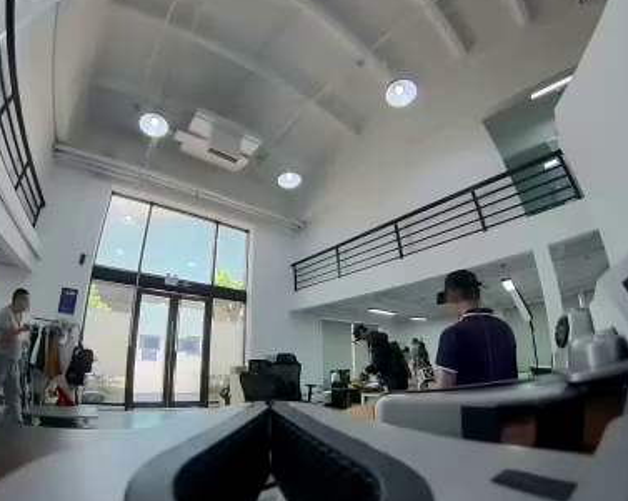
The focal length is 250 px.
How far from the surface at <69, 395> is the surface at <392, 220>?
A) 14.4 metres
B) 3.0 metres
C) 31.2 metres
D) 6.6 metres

D

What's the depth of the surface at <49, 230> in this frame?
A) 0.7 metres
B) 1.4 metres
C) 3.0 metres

C

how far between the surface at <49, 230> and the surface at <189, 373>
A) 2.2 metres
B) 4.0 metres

B

